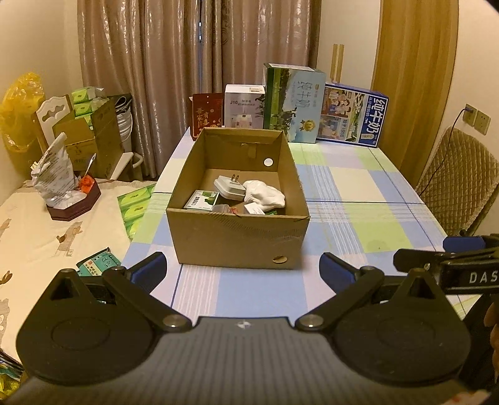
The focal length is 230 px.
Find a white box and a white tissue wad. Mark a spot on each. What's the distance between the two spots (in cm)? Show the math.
White box: at (245, 100), depth ≈ 72.9 cm
White tissue wad: at (267, 197), depth ≈ 50.4 cm
Difference in the image plane ≈ 32.7 cm
Depth difference = 72.9 - 50.4 = 22.5 cm
Total distance = √(difference in the image plane² + depth difference²) = √(32.7² + 22.5²) = 39.7 cm
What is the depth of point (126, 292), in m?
0.072
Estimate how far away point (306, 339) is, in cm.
5.2
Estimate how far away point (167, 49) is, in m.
1.373
